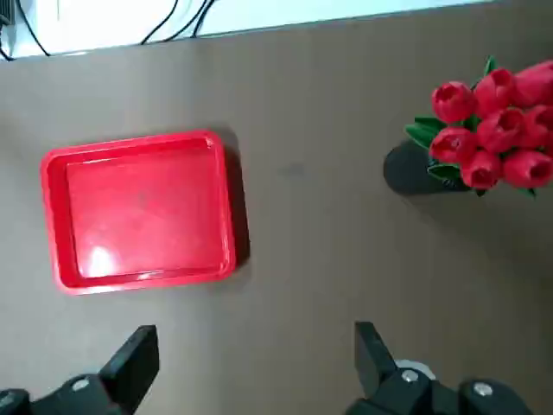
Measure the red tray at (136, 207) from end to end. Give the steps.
Real size ≈ 33.3 cm
Edges: (46, 223), (228, 203)
Size in the image = √((228 − 46)² + (223 − 203)²) = 183 px
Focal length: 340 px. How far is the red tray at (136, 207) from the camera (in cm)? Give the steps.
Depth = focal length × real size / size in the image = 340 × 33.3 / 183 = 61.9 cm
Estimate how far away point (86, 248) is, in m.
0.622
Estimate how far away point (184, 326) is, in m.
0.618
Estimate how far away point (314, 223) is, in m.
0.608
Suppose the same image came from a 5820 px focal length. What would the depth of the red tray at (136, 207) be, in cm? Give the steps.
Depth = focal length × real size / size in the image = 5820 × 33.3 / 183 = 1059.0 cm
